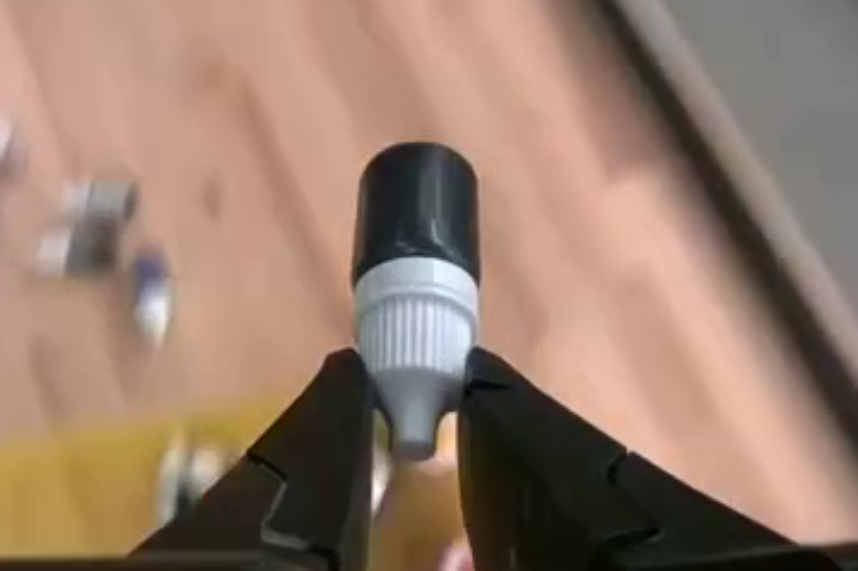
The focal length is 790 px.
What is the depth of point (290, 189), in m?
0.48
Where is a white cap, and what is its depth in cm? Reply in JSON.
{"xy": [418, 292], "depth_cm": 10.5}
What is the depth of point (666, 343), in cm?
45.4
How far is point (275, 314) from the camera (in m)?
0.45
